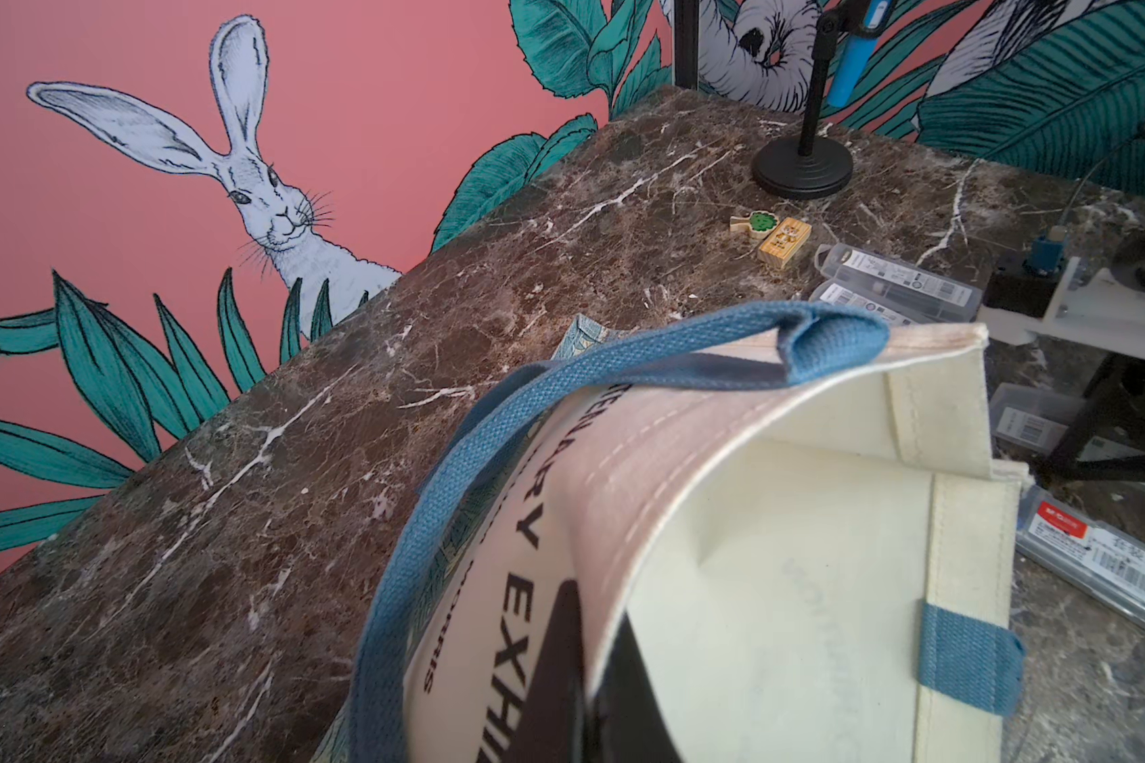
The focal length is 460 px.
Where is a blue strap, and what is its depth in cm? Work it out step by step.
Position in the image: (972, 654)
Edge pixels: (956, 699), (981, 620)
Size in the image = √((981 - 956)² + (699 - 620)²) = 83 px
True size ≈ 3.2 cm
Depth = focal length · true size / size in the image = 460 · 3.2 / 83 = 17.7 cm
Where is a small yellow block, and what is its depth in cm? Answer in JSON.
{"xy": [786, 240], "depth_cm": 51.2}
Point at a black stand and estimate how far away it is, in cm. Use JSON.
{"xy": [800, 166], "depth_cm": 57.3}
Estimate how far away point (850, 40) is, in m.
0.48
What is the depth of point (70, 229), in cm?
37.1
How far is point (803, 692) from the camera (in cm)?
18.7
